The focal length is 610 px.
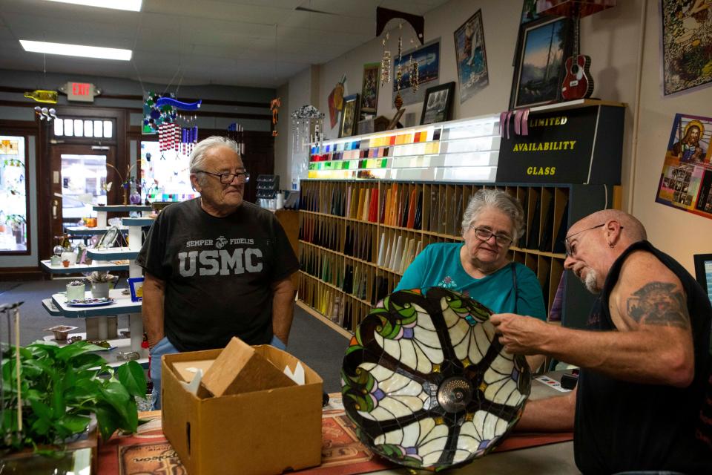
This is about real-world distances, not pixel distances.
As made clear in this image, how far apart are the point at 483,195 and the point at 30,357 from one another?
1.62m

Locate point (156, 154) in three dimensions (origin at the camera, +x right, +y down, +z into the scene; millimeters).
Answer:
(-3406, -1414, 10375)

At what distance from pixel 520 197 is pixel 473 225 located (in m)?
1.80

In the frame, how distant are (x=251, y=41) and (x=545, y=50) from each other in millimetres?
4200

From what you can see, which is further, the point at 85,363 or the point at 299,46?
the point at 299,46

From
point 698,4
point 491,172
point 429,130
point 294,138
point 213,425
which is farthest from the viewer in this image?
point 294,138

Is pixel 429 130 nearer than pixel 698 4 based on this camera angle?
No

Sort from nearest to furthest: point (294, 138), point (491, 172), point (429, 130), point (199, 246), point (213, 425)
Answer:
point (213, 425)
point (199, 246)
point (491, 172)
point (429, 130)
point (294, 138)

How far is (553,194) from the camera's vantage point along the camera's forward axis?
367 cm

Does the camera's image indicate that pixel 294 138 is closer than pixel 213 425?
No

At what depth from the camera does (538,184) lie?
372 cm

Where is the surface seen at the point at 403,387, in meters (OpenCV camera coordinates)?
(0.12, 0.37, 1.49)

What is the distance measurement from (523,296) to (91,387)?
4.83 feet

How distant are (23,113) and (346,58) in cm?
551

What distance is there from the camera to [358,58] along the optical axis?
7445 millimetres

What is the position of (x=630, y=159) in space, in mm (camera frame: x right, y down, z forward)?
(1600, -452, 3541)

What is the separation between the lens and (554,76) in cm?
405

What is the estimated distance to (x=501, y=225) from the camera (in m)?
2.22

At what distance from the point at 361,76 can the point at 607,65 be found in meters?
4.00

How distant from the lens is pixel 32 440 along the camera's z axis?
1310 mm

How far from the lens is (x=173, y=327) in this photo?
2506mm

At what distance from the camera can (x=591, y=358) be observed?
120 cm

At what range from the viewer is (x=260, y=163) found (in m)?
10.8
